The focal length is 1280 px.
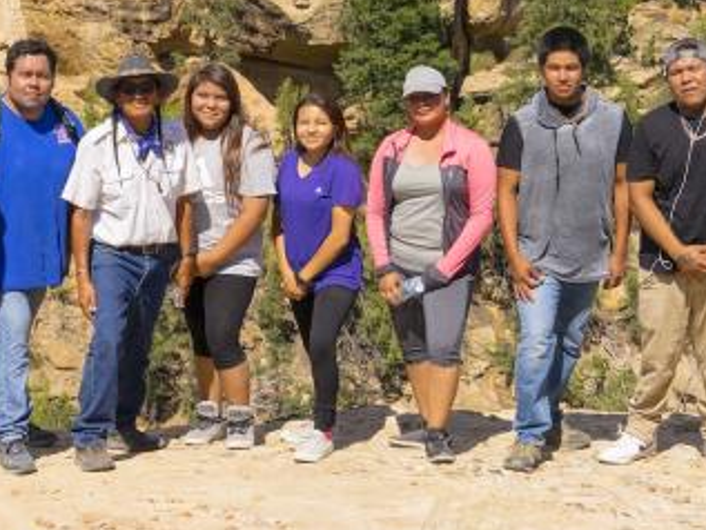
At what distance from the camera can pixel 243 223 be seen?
220 inches

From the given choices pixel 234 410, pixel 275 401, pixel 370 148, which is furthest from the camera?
pixel 370 148

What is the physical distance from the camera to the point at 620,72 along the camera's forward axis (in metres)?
25.0

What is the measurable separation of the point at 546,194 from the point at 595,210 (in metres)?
0.22

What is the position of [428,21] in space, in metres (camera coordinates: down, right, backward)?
(-4.43, 1.35, -23.63)

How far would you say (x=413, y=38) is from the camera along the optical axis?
76.5 feet

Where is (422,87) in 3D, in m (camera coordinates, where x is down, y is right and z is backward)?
(-0.76, 0.29, -5.60)

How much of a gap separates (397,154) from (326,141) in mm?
324

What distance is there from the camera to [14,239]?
211 inches

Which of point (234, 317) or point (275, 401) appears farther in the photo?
point (275, 401)

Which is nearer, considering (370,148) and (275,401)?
(275,401)

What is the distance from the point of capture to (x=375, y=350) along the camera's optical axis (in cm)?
2006

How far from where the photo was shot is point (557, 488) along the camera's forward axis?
5.68m

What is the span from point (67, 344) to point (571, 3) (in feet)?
37.0

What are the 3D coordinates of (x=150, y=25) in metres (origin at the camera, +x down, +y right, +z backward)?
(-4.13, -3.49, -21.80)

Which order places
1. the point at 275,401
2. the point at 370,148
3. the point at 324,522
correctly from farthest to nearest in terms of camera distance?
the point at 370,148 > the point at 275,401 > the point at 324,522

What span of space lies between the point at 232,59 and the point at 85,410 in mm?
17231

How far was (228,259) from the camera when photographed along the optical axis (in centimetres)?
564

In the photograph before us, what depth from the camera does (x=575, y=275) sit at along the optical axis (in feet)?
18.9

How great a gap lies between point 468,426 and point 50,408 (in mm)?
11325

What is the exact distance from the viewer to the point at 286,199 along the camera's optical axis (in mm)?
5808

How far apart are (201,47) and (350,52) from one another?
2666 millimetres

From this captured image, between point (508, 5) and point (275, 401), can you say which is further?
point (508, 5)
